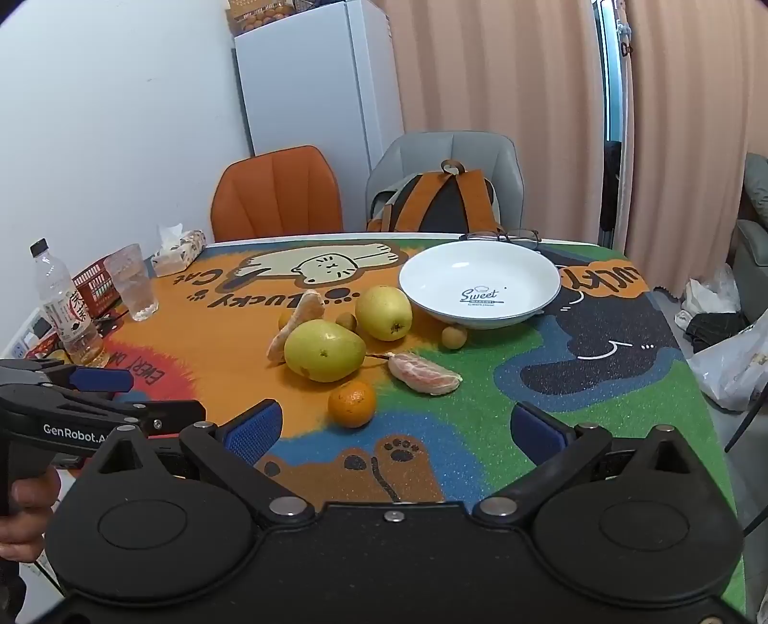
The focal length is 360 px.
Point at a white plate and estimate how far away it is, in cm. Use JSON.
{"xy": [478, 284], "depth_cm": 47.5}
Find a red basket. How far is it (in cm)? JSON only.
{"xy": [97, 289], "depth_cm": 54.8}
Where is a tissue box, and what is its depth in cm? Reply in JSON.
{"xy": [177, 256], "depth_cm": 66.9}
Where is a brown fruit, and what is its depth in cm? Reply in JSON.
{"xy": [454, 336], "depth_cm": 37.0}
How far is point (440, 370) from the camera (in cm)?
33.2
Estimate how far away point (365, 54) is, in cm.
97.2
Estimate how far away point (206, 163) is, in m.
1.055
